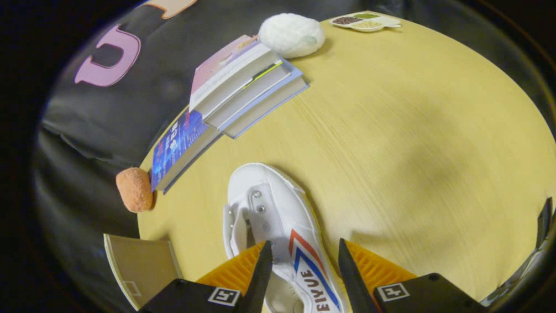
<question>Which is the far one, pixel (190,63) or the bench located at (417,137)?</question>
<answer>pixel (190,63)</answer>
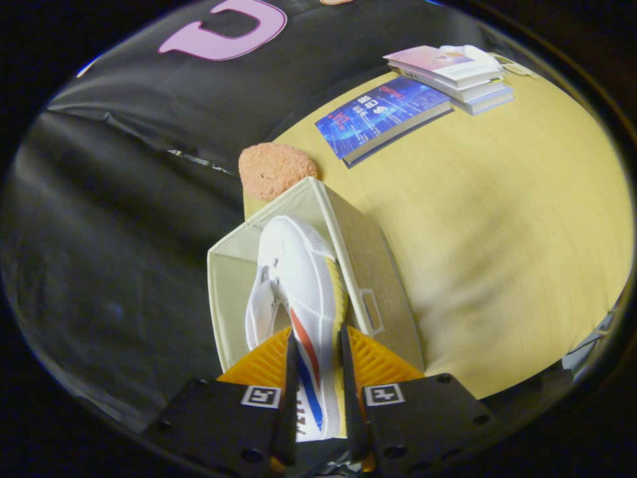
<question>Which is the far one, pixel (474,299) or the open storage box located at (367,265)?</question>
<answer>pixel (474,299)</answer>
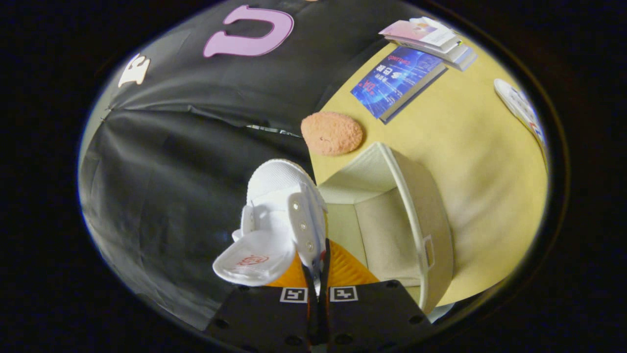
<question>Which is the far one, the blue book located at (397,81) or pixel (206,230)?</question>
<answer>pixel (206,230)</answer>
